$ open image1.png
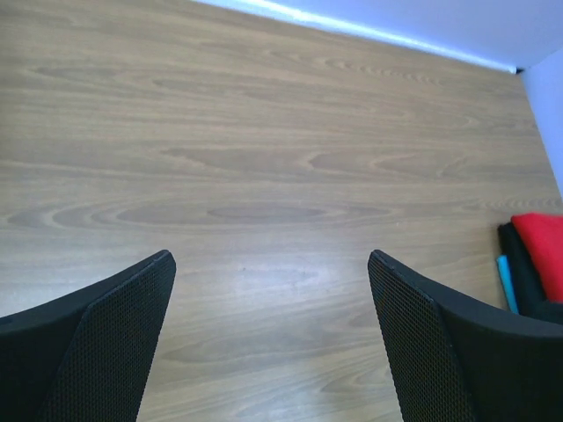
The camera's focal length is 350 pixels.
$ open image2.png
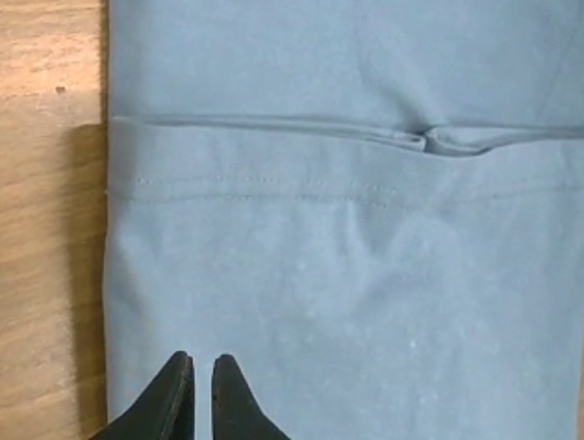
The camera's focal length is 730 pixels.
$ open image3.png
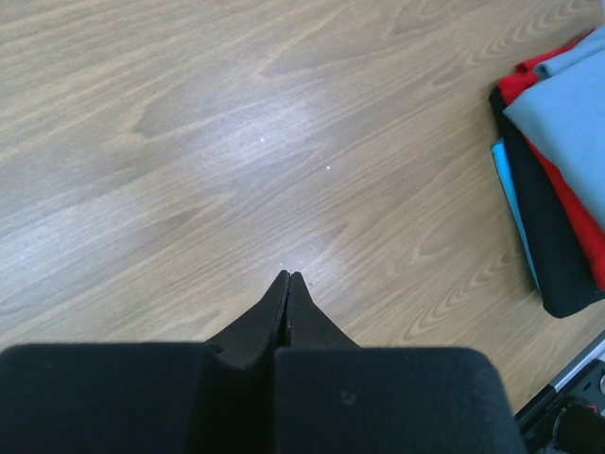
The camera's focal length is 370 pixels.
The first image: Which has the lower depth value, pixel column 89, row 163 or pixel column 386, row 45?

Pixel column 89, row 163

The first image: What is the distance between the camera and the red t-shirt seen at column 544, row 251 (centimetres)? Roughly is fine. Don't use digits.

Fifty centimetres

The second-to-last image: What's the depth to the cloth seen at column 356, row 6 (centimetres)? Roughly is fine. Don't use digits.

Twenty-nine centimetres

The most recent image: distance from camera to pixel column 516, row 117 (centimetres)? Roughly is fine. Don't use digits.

Thirty-five centimetres

